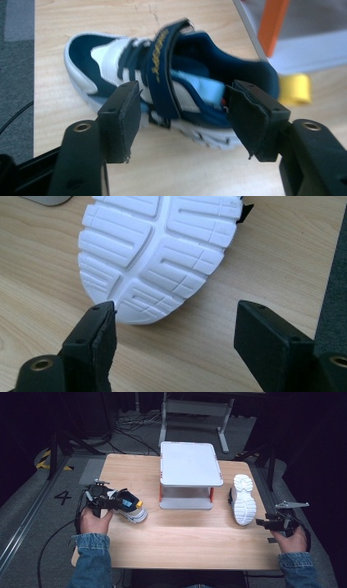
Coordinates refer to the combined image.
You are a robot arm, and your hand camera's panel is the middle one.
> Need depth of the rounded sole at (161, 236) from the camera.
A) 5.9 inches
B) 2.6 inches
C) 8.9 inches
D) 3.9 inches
A
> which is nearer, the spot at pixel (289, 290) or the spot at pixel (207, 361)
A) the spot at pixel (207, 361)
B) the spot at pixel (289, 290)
A
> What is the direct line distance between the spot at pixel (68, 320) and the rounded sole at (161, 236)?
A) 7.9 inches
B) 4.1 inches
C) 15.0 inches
B
